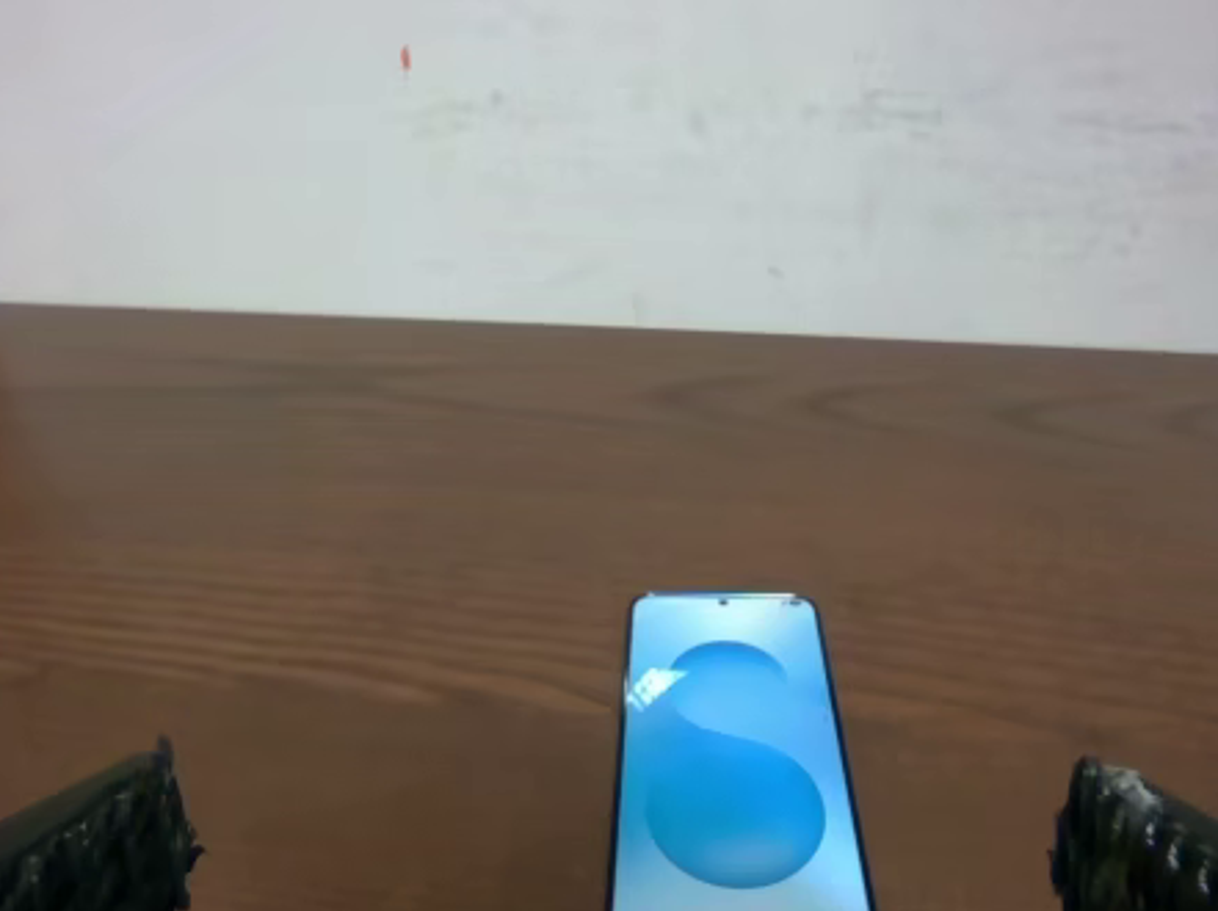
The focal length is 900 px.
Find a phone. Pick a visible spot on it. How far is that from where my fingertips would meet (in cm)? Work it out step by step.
Where the fingertips would meet: at (630, 815), depth ~ 9.5 cm
Phone: at (738, 884), depth ~ 25.4 cm
Forward = object depth - fingertip depth = 25.4 - 9.5 = 15.9 cm
Right of the fingertips ~ 2.9 cm
Down from the fingertips ~ 7.6 cm
Total distance = sqrt(forward**2 + right**2 + down**2) = sqrt(15.9**2 + 2.9**2 + 7.6**2) = 17.9 cm
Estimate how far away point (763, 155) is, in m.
0.538
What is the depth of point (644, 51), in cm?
51.1
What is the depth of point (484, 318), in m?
0.610
